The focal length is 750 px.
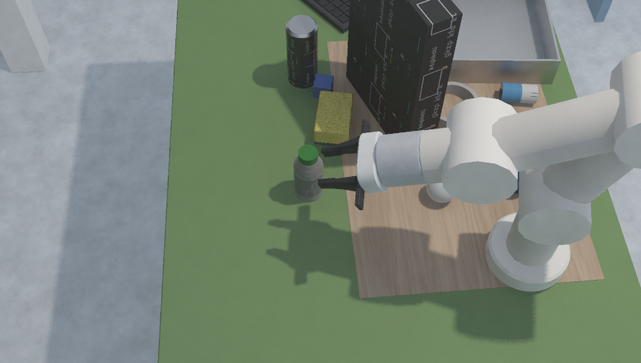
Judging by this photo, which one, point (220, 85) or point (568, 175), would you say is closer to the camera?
point (568, 175)

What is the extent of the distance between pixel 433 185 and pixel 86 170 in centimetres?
128.9

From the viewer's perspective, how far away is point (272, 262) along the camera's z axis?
1.148m

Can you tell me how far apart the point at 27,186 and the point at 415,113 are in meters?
1.375

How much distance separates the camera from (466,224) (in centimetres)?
118.6

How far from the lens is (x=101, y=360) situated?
1839 millimetres

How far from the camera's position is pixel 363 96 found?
1314 mm

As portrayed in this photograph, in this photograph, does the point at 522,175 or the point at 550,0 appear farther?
the point at 550,0

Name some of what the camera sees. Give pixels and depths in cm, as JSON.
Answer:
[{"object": "block", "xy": [322, 84], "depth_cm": 130.5}, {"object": "sponge", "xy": [333, 118], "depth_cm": 125.4}]

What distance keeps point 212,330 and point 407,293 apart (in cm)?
29.0

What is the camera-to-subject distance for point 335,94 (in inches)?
50.49

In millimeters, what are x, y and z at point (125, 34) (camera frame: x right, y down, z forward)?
(-632, -477, 2451)

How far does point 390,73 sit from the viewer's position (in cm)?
116.8

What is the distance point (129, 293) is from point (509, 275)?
1144 millimetres

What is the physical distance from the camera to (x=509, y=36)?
4.626ft

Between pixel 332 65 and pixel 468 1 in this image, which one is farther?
pixel 468 1

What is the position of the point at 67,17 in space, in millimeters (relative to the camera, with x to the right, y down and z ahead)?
(-835, -543, 2494)

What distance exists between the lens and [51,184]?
6.966ft
